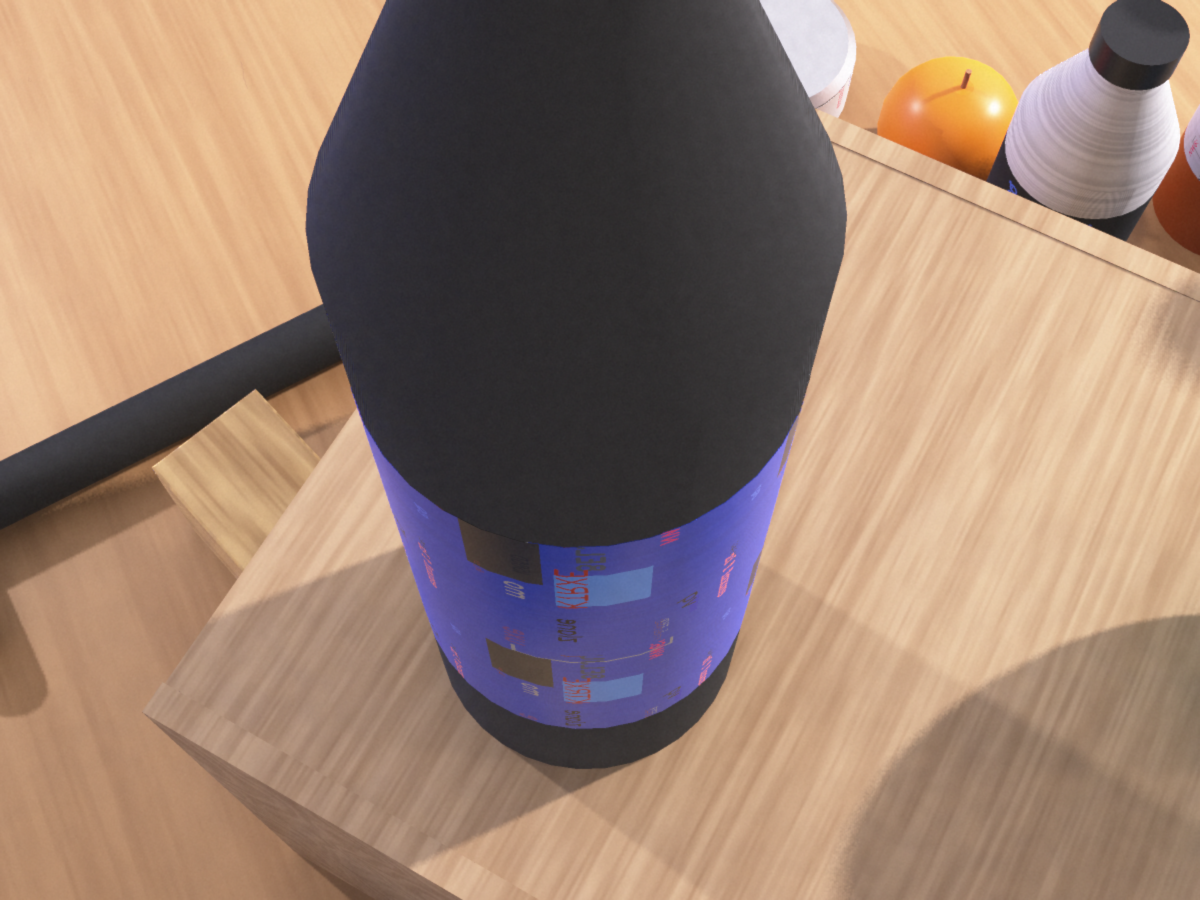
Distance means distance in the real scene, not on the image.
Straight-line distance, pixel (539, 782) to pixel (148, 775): 25.8 centimetres.
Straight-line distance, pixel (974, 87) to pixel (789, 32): 9.2 centimetres.
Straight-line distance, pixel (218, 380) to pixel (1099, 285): 35.2 centimetres.
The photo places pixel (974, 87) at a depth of 62.3 centimetres.
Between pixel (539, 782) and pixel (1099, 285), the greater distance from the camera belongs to pixel (1099, 285).
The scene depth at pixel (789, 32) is 66.5 centimetres.
